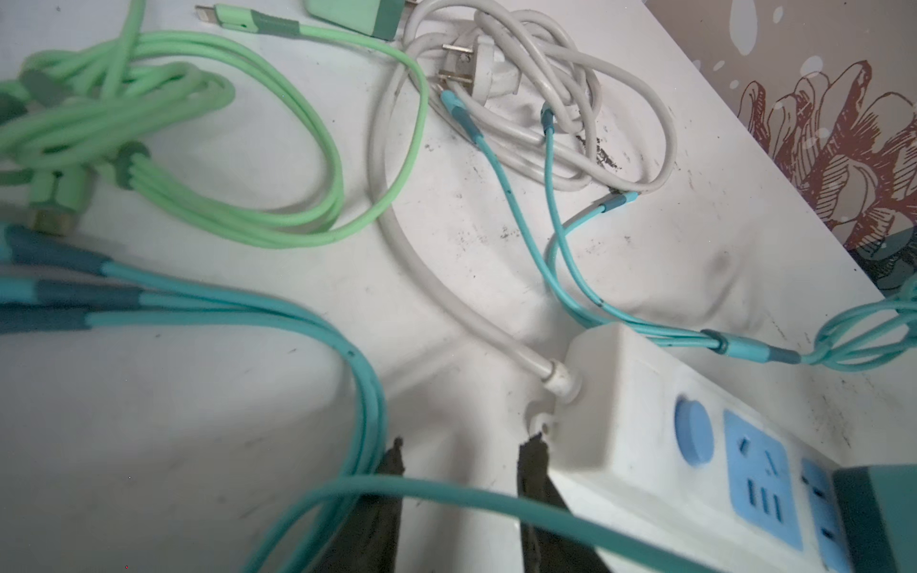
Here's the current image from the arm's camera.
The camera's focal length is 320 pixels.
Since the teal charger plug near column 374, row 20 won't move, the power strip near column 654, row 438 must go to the left in the image to meet it.
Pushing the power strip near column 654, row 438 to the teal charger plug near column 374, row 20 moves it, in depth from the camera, farther
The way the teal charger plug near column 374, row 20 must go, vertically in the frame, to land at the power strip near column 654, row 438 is down.
